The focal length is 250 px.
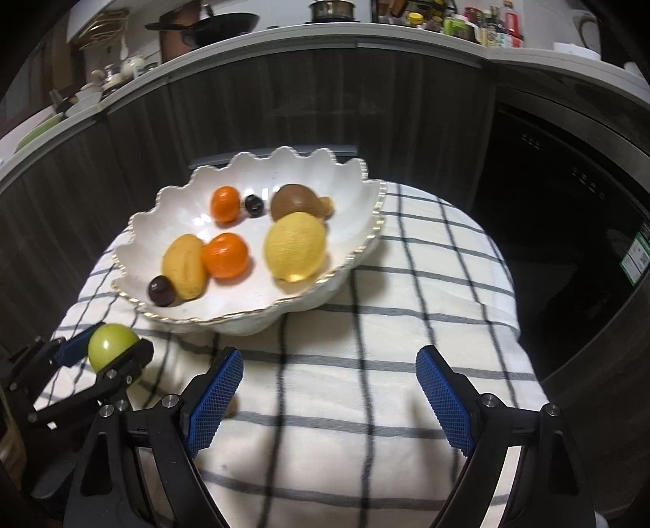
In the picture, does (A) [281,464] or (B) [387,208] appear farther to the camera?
(B) [387,208]

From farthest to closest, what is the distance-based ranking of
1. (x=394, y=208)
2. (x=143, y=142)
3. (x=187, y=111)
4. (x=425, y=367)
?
(x=143, y=142) > (x=187, y=111) > (x=394, y=208) > (x=425, y=367)

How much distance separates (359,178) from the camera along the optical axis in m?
0.257

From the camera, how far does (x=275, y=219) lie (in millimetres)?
247

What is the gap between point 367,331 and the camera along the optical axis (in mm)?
199

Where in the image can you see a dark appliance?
[569, 195]

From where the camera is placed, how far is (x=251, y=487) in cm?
11.5

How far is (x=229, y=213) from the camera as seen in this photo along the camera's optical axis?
28.5 centimetres

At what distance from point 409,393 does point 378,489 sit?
0.073 meters

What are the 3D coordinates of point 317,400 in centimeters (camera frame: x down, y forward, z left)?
(8.5, 16.2, 0.8)

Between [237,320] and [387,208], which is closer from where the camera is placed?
[237,320]

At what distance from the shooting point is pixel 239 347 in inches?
7.60

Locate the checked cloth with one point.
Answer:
(406, 293)

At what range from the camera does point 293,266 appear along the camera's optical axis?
0.198 m

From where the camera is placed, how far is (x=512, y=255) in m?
0.523

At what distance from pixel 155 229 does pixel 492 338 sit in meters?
0.382

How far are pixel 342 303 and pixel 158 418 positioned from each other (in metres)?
0.178

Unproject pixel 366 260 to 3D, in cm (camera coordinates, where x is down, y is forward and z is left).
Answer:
(-1.9, 25.6, -3.9)

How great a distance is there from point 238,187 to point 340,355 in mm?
274
